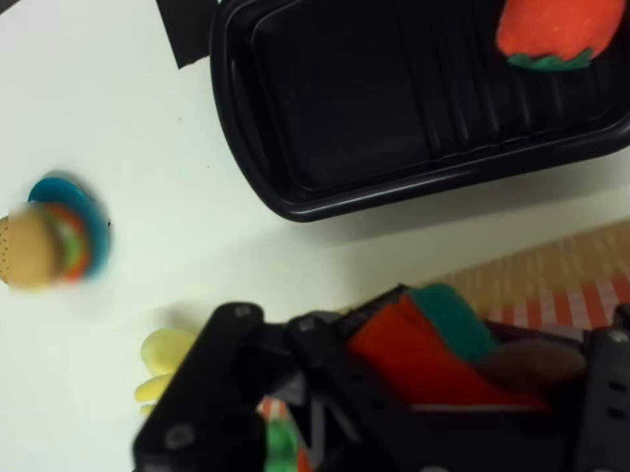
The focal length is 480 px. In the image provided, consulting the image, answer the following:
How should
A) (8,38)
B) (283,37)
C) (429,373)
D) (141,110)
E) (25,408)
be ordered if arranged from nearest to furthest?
1. (429,373)
2. (283,37)
3. (141,110)
4. (8,38)
5. (25,408)

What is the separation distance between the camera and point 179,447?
0.083 m

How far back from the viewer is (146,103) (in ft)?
1.257

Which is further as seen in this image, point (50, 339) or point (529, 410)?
point (50, 339)

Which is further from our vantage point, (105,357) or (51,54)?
(105,357)

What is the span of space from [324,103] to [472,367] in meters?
0.249

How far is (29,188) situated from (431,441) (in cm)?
50.1

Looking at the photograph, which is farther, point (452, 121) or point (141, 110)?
point (141, 110)

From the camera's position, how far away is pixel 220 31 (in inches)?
12.16

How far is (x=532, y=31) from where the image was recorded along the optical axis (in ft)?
0.764

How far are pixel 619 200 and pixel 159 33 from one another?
0.329 meters

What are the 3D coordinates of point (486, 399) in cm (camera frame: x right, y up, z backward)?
(3.5, -3.3, -9.7)

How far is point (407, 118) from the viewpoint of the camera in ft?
0.995

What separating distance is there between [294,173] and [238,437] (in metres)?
0.269

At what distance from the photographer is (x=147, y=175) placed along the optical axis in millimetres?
404

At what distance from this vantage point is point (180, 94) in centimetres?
36.8

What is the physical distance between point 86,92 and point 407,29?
10.78 inches

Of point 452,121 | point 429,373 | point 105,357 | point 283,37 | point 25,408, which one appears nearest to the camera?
point 429,373

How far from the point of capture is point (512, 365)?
0.340ft

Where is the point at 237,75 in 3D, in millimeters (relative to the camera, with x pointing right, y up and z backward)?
(-52, 108, -323)

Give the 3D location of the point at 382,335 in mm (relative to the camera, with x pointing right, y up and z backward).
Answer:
(16, -23, -112)

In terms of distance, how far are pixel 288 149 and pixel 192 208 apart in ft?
0.341

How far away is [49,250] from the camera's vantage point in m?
0.412
